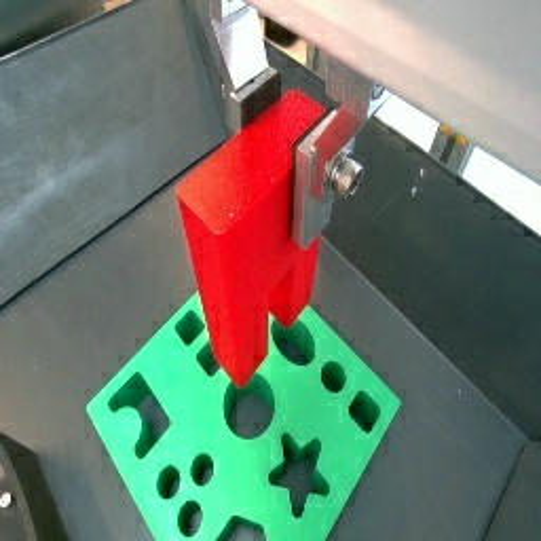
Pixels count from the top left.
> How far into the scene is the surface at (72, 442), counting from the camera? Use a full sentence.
The scene depth at the surface at (72, 442) is 0.365 metres.
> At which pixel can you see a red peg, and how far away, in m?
(246, 244), 0.124 metres
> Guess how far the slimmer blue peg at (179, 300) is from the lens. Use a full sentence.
I'd need a view that shows the slimmer blue peg, and this one doesn't.
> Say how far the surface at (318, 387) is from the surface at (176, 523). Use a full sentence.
The distance separating the surface at (318, 387) and the surface at (176, 523) is roughly 0.162 metres.
